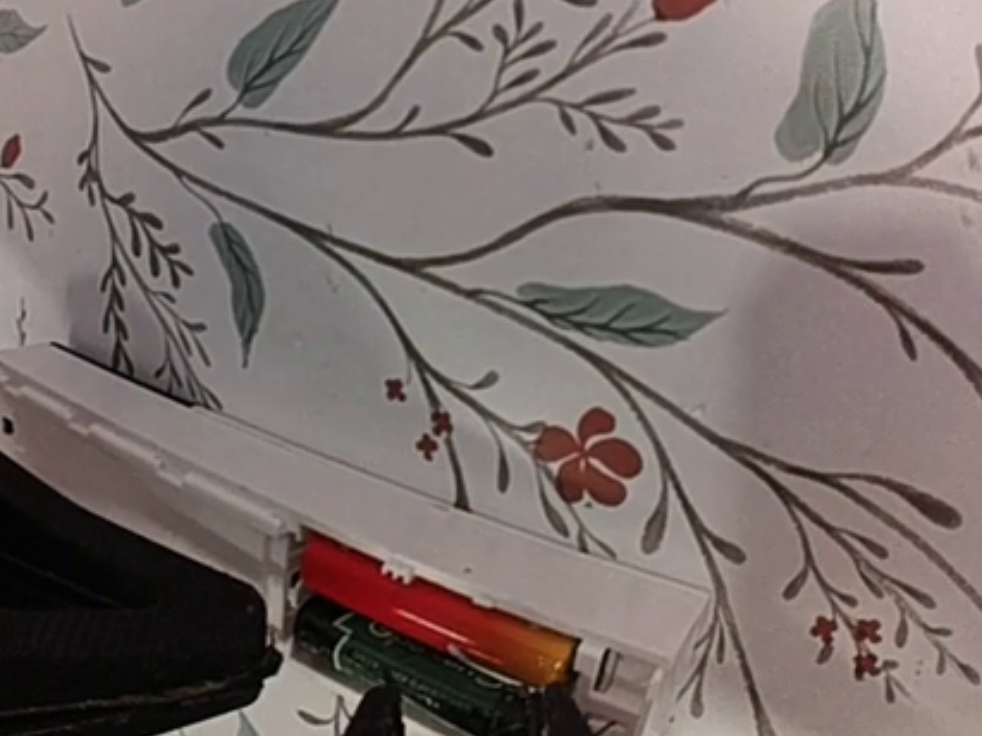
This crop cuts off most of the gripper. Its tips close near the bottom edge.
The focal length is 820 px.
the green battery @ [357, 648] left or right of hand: left
